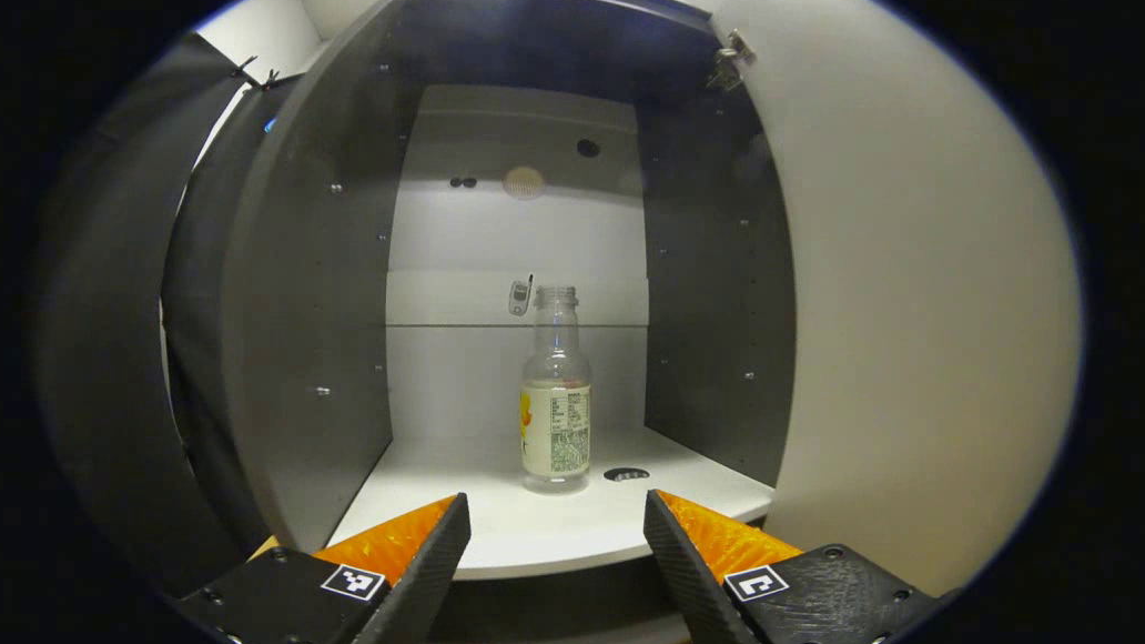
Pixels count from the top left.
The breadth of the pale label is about 6cm.
